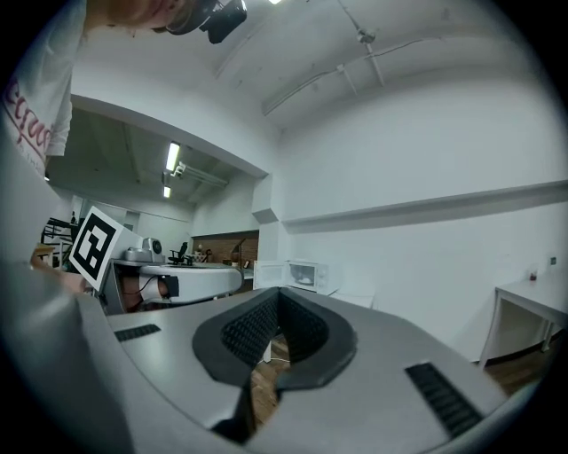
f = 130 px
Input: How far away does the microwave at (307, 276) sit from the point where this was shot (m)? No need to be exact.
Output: 1.24 meters.
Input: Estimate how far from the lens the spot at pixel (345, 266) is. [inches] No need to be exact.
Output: It's about 48 inches away.
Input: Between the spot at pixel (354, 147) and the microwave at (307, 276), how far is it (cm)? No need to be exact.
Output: Around 141 centimeters.
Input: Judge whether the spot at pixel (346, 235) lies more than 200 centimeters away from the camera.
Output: no
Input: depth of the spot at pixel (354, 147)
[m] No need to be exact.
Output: Maybe 1.20 meters.
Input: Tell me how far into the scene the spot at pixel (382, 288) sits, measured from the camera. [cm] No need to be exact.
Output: 95 centimeters from the camera.
